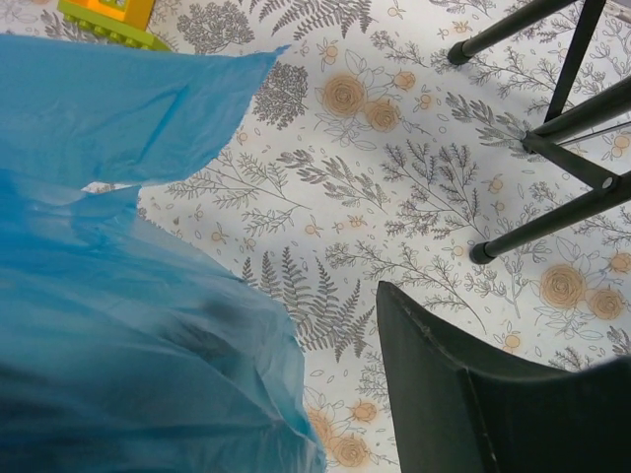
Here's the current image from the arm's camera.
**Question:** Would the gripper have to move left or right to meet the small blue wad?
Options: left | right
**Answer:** left

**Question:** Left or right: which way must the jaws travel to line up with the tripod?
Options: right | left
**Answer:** right

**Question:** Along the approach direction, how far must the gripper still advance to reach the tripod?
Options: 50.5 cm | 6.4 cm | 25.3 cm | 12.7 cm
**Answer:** 6.4 cm

